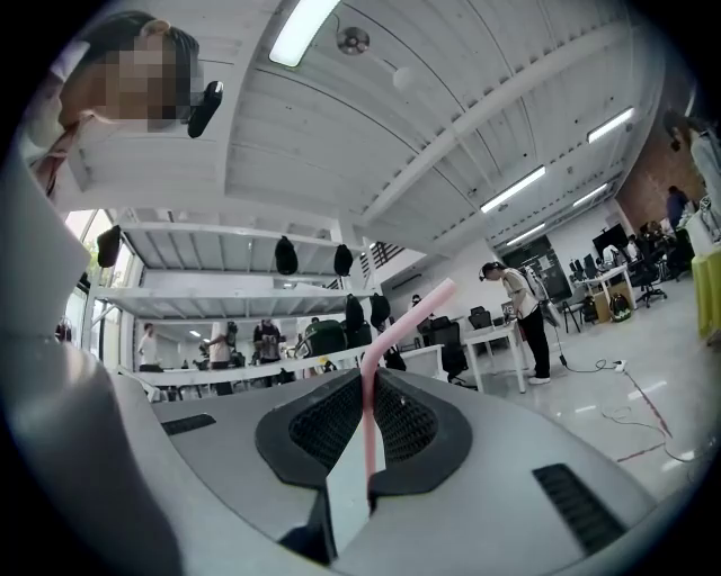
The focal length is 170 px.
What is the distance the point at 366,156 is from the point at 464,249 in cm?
389.9

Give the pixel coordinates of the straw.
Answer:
(366, 419)

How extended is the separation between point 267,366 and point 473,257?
16.452 feet

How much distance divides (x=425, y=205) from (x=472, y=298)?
9.634 feet

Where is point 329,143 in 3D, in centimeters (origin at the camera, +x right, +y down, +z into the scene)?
(-38.5, -147.2, 142.8)

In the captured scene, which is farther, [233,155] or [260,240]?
[233,155]

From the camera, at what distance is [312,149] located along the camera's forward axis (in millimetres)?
1441

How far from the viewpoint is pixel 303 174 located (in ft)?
5.58

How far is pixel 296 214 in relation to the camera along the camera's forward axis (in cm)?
190.5

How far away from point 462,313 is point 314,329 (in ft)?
14.58

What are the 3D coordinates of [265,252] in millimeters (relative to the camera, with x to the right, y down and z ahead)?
(-801, -264, 1212)

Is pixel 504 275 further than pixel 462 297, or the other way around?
pixel 462 297

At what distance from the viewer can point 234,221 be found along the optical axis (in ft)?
6.77

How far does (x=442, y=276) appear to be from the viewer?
487.0 cm

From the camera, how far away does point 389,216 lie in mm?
2828

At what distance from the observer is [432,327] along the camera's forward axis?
2.64 metres

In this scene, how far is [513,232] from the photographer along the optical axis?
3.85 m

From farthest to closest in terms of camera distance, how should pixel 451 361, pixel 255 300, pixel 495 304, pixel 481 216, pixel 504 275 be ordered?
pixel 495 304 → pixel 481 216 → pixel 451 361 → pixel 504 275 → pixel 255 300
